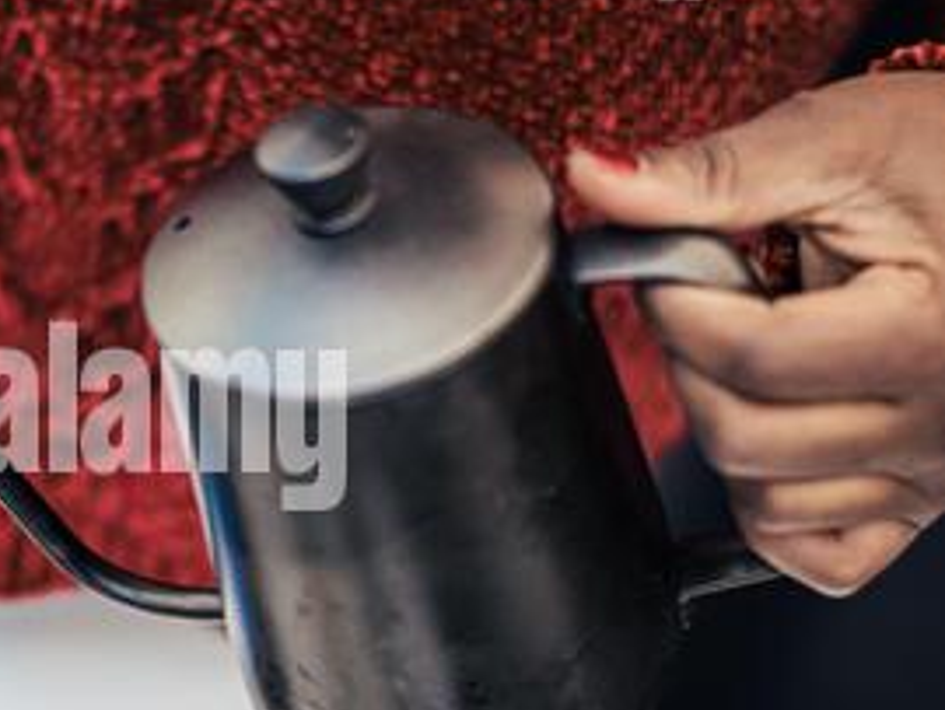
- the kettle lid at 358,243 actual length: 8.3 centimeters
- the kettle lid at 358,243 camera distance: 73.2 centimeters
